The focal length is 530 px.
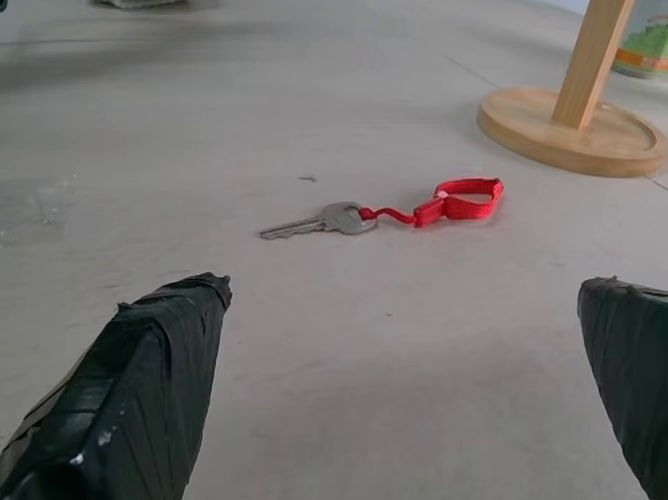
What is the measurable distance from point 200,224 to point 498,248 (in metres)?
0.130

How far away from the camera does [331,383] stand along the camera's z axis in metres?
0.161

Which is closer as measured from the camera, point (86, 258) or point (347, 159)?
point (86, 258)

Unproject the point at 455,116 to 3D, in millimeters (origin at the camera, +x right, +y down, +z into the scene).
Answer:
(86, -94, 368)

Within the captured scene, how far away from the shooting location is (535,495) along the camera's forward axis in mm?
135

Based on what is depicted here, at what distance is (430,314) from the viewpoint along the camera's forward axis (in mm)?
192

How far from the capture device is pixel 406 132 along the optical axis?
335mm

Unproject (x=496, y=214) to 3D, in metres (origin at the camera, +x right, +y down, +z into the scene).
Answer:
(0.081, -0.018, 0.258)

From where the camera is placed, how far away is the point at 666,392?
7.1 centimetres

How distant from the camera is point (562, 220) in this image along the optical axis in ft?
0.852

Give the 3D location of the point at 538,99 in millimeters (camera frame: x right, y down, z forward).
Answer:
(153, -113, 388)

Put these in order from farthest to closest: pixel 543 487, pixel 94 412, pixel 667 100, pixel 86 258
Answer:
pixel 667 100 > pixel 86 258 > pixel 543 487 > pixel 94 412

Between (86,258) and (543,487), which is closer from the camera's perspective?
(543,487)

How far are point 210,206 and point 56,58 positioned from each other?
0.238 meters

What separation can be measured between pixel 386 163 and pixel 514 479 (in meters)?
0.190

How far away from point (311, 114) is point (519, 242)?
16.9cm

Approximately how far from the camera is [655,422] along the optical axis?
7.4 centimetres

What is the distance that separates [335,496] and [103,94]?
299 millimetres

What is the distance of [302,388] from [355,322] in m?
0.035

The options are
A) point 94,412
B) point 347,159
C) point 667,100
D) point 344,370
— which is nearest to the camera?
point 94,412

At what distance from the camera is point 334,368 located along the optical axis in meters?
0.166

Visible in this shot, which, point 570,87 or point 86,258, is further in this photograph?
point 570,87

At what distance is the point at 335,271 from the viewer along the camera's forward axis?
0.208 meters
